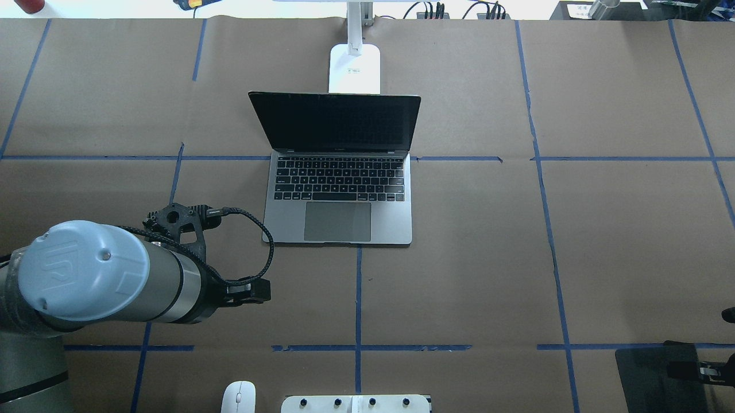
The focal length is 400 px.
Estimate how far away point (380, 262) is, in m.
0.816
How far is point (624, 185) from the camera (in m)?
0.887
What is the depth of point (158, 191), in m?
0.862
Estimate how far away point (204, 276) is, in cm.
44.7
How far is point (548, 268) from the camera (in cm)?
81.5
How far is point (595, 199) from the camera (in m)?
0.864
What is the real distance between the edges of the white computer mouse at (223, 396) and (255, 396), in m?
0.057
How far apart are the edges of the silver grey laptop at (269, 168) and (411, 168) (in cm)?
31.3
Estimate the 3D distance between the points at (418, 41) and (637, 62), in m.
0.543
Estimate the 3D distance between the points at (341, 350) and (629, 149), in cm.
77.1
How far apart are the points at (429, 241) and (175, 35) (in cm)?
82.0
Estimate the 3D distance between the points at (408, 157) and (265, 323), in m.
0.457
